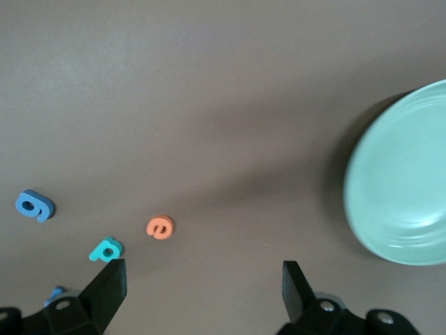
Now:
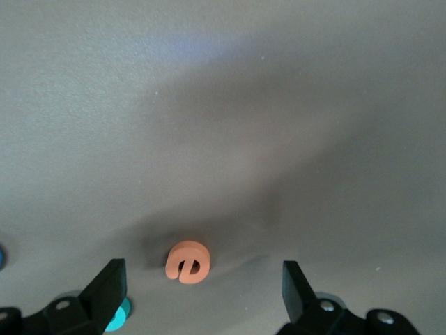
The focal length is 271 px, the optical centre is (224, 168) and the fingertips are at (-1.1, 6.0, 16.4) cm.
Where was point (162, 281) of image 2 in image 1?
[143, 236]
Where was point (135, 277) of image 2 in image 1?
[128, 233]
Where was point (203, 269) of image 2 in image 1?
[168, 231]
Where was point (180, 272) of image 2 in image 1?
[155, 232]
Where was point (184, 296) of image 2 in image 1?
[155, 246]
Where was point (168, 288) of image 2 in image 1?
[146, 240]
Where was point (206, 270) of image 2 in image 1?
[170, 232]
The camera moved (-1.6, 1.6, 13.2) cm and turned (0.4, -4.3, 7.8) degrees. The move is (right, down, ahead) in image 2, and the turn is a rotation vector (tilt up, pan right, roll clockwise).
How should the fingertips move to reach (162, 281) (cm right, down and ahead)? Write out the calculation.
Match in image 1: (143, 236)
Lens distortion: small
With the camera's turn undone = (143, 236) rotated by (-0.4, 4.3, -7.8) degrees = (174, 246)
Disparity in y = 246 - 281 = -35 px
Pixels from centre = 246 - 168 = 78 px
Depth = (focal length · move down - pixels from centre · move ahead) / disparity = (271 · 1.6 - 78 · 13.2) / (-35) = (433.6 - 1029.6) / (-35) = -596 / (-35) = 17.0 cm
Right of the camera = (x - centre x) · depth / focal length = (162 - 224) · 17.0 / 271 = -3.9 cm
Down from the camera = (y - centre y) · depth / focal length = (281 - 168) · 17.0 / 271 = 7.1 cm
Offset = (right, down, depth) - fingertips = (-3.9, 7.1, 17.0) - (-1.1, 6.0, 16.4) = (-2.8, 1.1, 0.6) cm
Between the fingers? maybe
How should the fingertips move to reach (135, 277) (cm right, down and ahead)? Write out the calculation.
Match in image 1: (128, 233)
Lens distortion: small
With the camera's turn undone = (128, 233) rotated by (-0.4, 4.3, -7.8) degrees = (160, 244)
Disparity in y = 244 - 277 = -33 px
Pixels from centre = 244 - 168 = 76 px
Depth = (focal length · move down - pixels from centre · move ahead) / disparity = (271 · 1.6 - 76 · 13.2) / (-33) = (433.6 - 1003.2) / (-33) = -569.6 / (-33) = 17.3 cm
Right of the camera = (x - centre x) · depth / focal length = (135 - 224) · 17.3 / 271 = -5.7 cm
Down from the camera = (y - centre y) · depth / focal length = (277 - 168) · 17.3 / 271 = 7.0 cm
Offset = (right, down, depth) - fingertips = (-5.7, 7.0, 17.3) - (-1.1, 6.0, 16.4) = (-4.6, 1.0, 0.9) cm
Between the fingers? maybe
